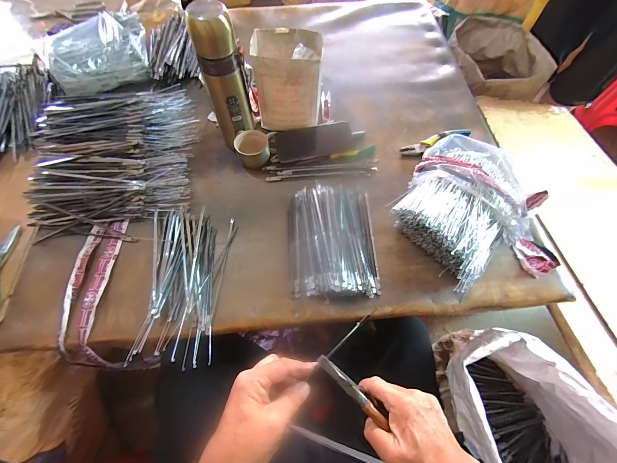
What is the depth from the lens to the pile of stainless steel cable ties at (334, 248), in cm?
46.0
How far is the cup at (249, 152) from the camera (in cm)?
54.1
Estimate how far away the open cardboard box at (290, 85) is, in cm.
53.8
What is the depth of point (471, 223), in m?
0.42
